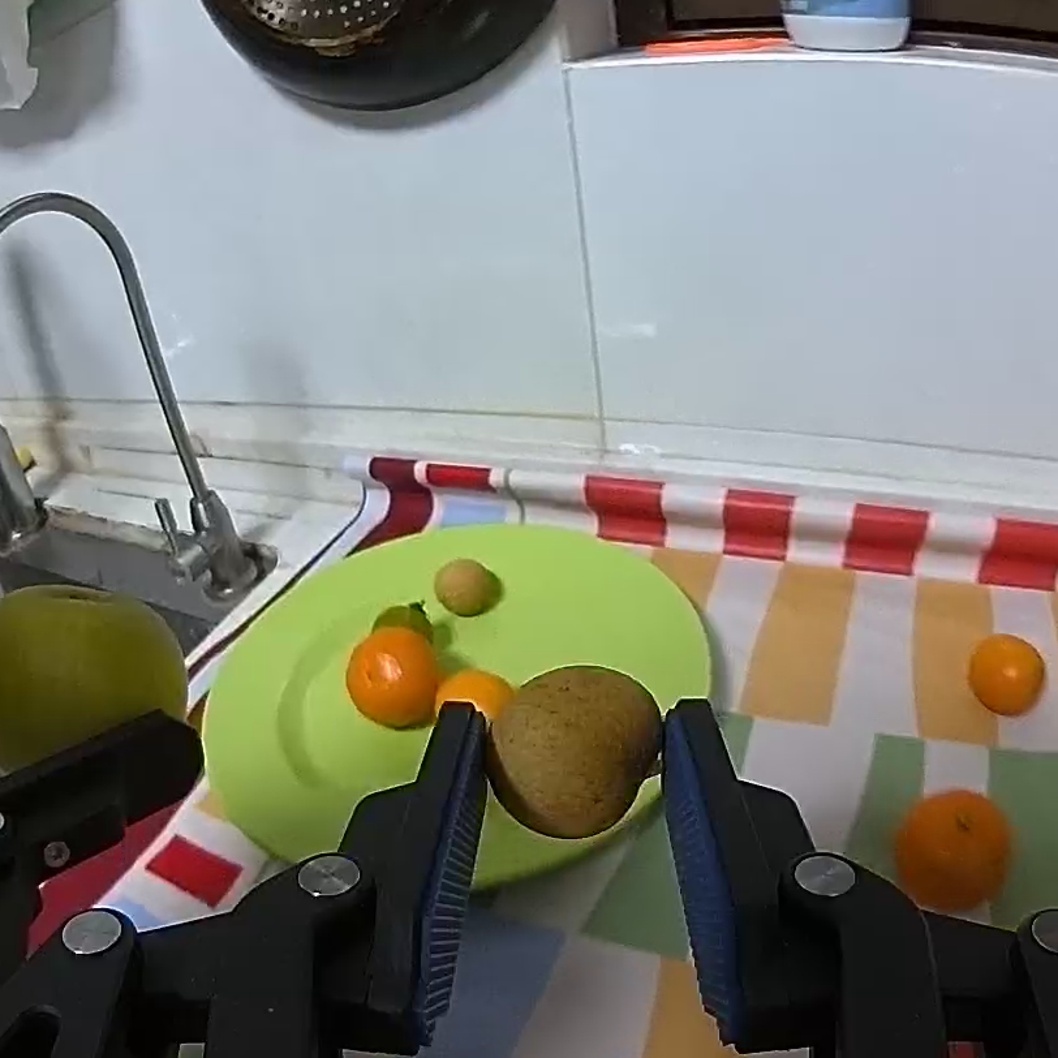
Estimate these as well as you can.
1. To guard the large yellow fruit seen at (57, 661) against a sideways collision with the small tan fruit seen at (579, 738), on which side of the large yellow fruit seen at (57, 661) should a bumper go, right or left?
right
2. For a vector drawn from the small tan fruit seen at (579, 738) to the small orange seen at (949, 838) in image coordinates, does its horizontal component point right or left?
right
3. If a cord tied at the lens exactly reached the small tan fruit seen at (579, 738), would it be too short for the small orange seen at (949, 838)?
yes
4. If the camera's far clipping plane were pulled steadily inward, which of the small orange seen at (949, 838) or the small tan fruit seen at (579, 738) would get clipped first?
the small orange
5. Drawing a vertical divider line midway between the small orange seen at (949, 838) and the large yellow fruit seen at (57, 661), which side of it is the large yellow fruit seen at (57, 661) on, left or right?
left
